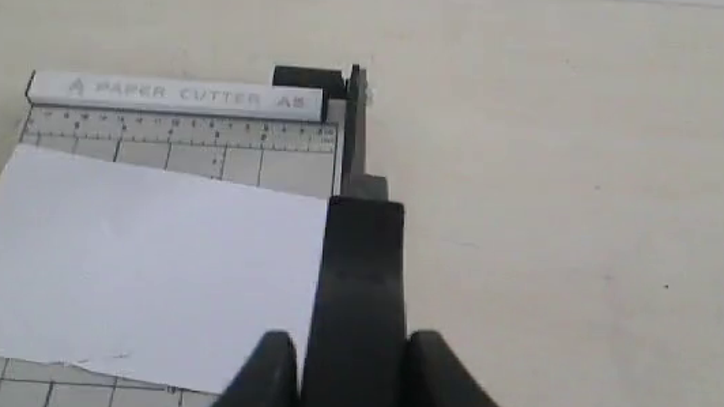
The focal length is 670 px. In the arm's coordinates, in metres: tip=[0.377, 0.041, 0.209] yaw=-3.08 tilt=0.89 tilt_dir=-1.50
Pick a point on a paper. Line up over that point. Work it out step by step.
Paper: pixel (112, 268)
Where the gripper would land: (346, 377)
Offset right in the picture: about -0.113 m
Offset up in the picture: about 0.103 m
Picture right, in the arm's axes = (cos(yaw), sin(yaw)) = (cos(-3.08), sin(-3.08)) = (-0.998, -0.062)
Picture up, in the arm's axes = (-sin(yaw), cos(yaw)) = (0.062, -0.998)
Move = offset right * picture right + offset up * picture up = -0.113 * (-0.998, -0.062) + 0.103 * (0.062, -0.998) = (0.119, -0.096) m
Target = tip + move = (0.377, 0.041) + (0.119, -0.096) = (0.496, -0.055) m
Length of the move = sqrt(0.119^2 + (-0.096)^2) = 0.153 m
Lined up already (within 0.02 m)? 0.153 >= 0.02, so no
